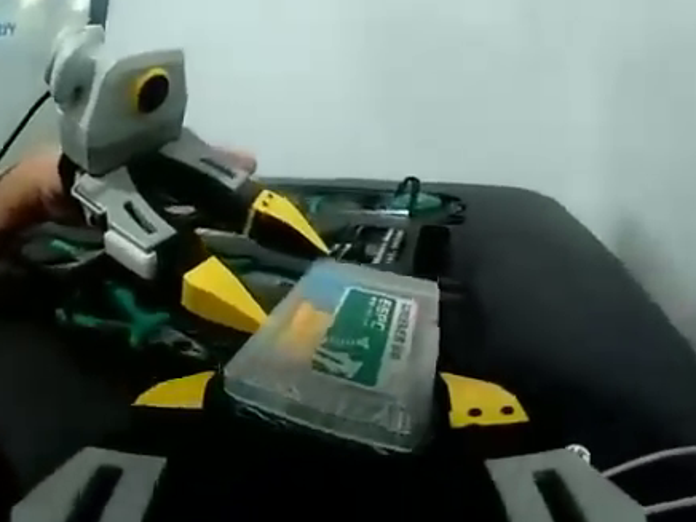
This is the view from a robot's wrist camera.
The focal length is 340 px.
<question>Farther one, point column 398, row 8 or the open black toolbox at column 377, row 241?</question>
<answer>point column 398, row 8</answer>
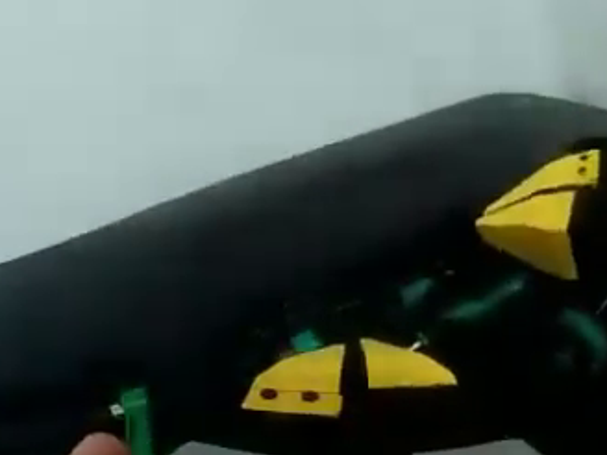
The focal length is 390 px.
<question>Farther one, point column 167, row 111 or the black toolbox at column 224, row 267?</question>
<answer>point column 167, row 111</answer>
